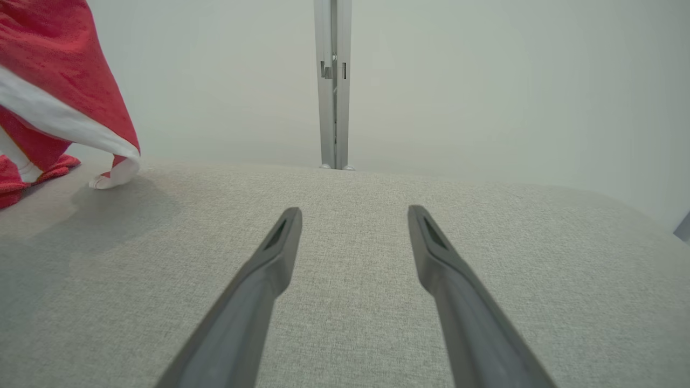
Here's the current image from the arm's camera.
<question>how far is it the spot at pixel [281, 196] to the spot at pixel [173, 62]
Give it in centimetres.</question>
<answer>Best guess: 60.4 centimetres.</answer>
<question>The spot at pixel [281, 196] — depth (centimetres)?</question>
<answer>34.5 centimetres or so.</answer>
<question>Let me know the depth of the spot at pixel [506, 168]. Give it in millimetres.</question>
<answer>678 millimetres from the camera.</answer>
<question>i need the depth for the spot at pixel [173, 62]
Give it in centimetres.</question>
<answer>It's about 68.0 centimetres away.</answer>
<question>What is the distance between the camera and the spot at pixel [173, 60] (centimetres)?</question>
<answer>Depth: 67.7 centimetres.</answer>
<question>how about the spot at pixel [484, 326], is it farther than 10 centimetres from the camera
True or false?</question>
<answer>false</answer>
